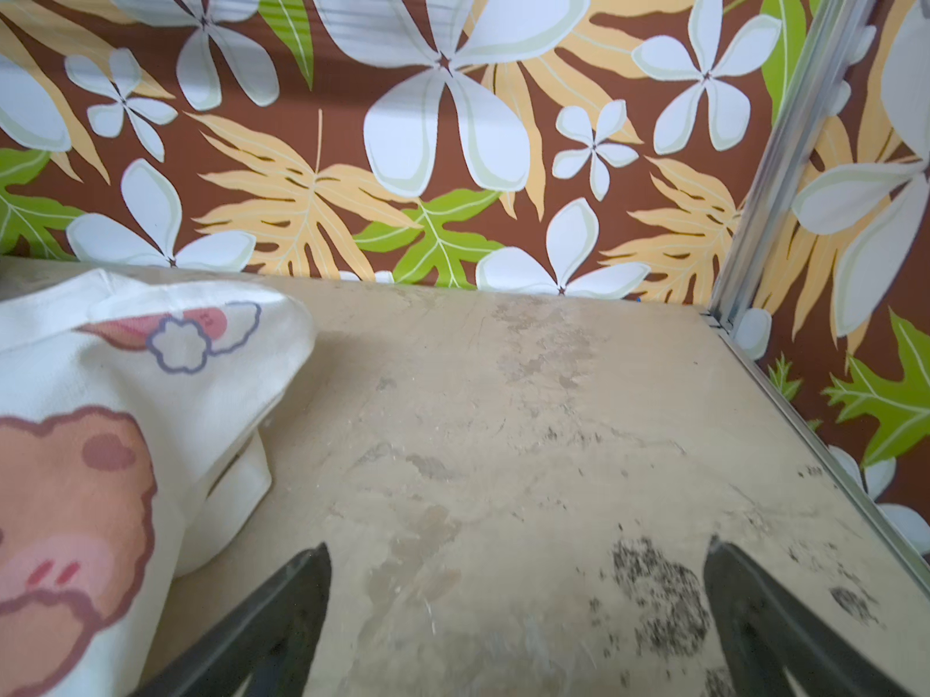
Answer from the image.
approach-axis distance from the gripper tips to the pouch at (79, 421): 53 millimeters
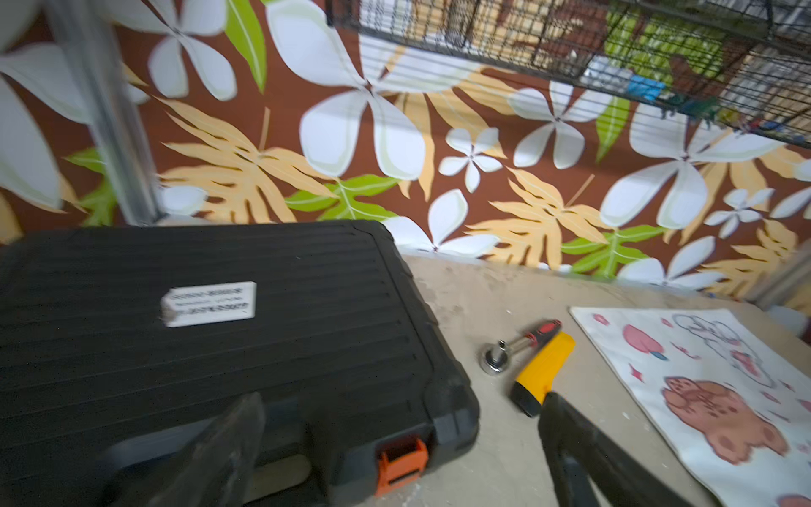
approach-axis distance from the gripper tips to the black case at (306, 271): 184 millimeters
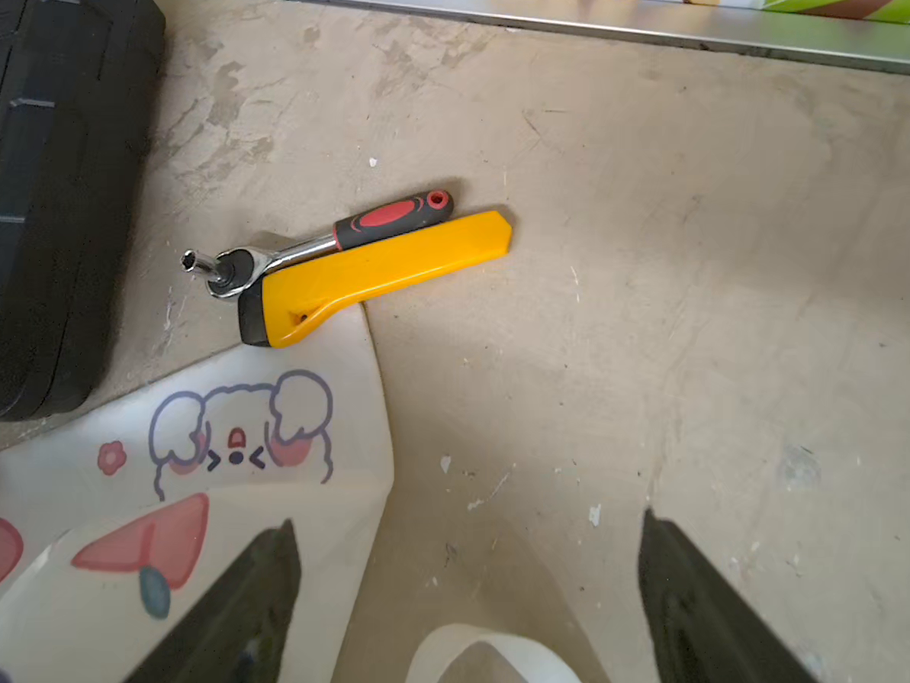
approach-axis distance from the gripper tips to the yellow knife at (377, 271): 179 millimeters
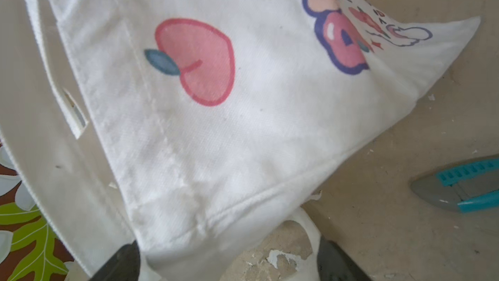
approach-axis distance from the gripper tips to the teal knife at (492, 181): 78 millimeters
